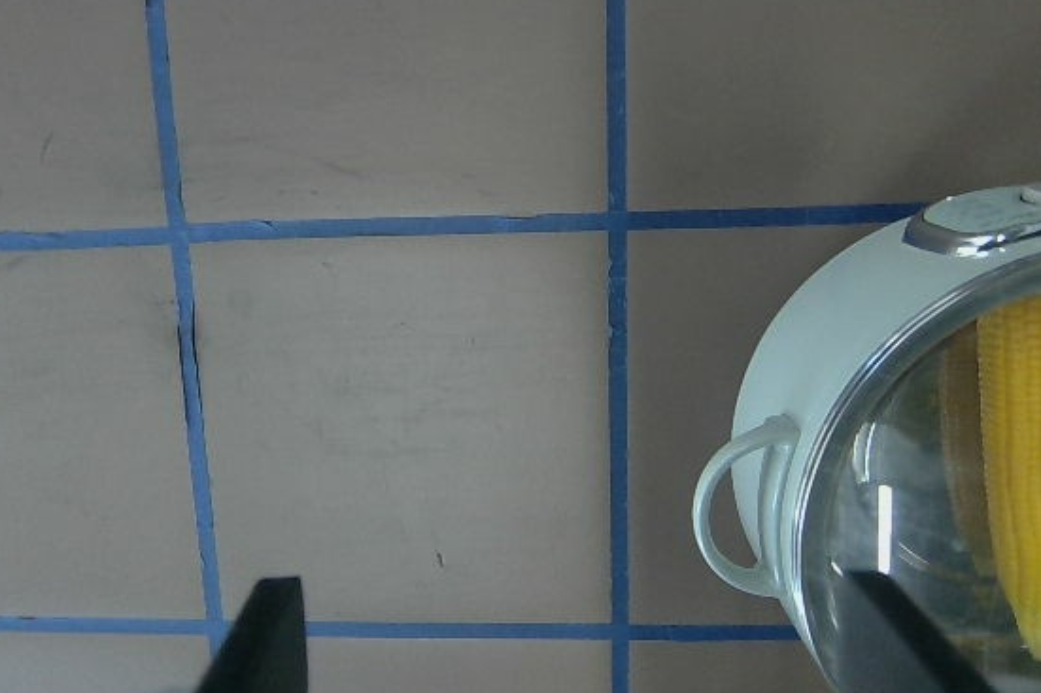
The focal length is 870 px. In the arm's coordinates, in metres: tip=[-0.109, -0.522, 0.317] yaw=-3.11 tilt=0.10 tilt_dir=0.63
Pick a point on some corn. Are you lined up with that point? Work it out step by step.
Corn: pixel (1034, 342)
Going straight down, the gripper lands at: (568, 291)
Offset right in the picture: about 0.198 m
Offset up in the picture: about -0.005 m
Picture right, in the arm's axes = (cos(yaw), sin(yaw)) = (cos(-3.11), sin(-3.11)) = (-1.000, -0.032)
Picture up, in the arm's axes = (-sin(yaw), cos(yaw)) = (0.032, -1.000)
Move = offset right * picture right + offset up * picture up = 0.198 * (-1.000, -0.032) + (-0.005) * (0.032, -1.000) = (-0.198, -0.001) m
New position = tip + move = (-0.109, -0.522) + (-0.198, -0.001) = (-0.307, -0.523) m
Length of the move = sqrt((-0.198)^2 + (-0.001)^2) = 0.198 m
Lined up (within 0.02 m)? 0.198 >= 0.02, so no
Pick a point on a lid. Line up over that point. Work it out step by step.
Lid: pixel (951, 484)
Going straight down, the gripper lands at: (568, 291)
Offset right in the picture: about 0.191 m
Offset up in the picture: about -0.091 m
Picture right, in the arm's axes = (cos(yaw), sin(yaw)) = (cos(-3.11), sin(-3.11)) = (-1.000, -0.032)
Picture up, in the arm's axes = (-sin(yaw), cos(yaw)) = (0.032, -1.000)
Move = offset right * picture right + offset up * picture up = 0.191 * (-1.000, -0.032) + (-0.091) * (0.032, -1.000) = (-0.194, 0.085) m
New position = tip + move = (-0.109, -0.522) + (-0.194, 0.085) = (-0.303, -0.437) m
Length of the move = sqrt((-0.194)^2 + 0.085^2) = 0.212 m
Lined up before the move (within 0.02 m)? 0.212 >= 0.02, so no
